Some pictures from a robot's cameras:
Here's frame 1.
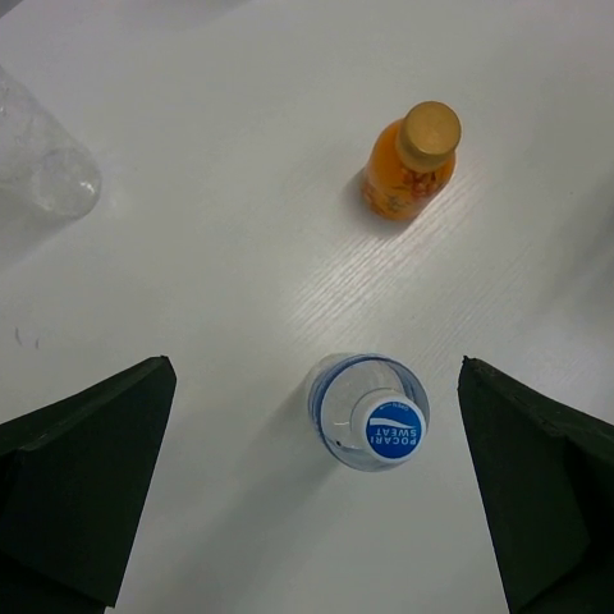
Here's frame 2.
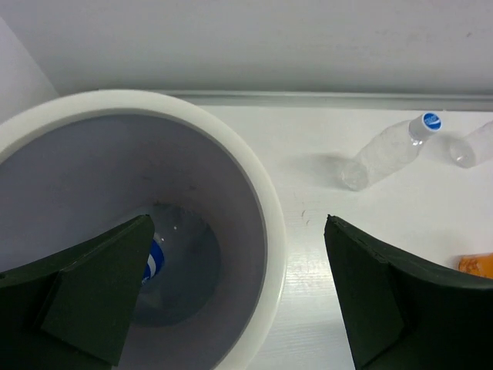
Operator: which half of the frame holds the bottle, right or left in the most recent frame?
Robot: right
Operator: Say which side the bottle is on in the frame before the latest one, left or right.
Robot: right
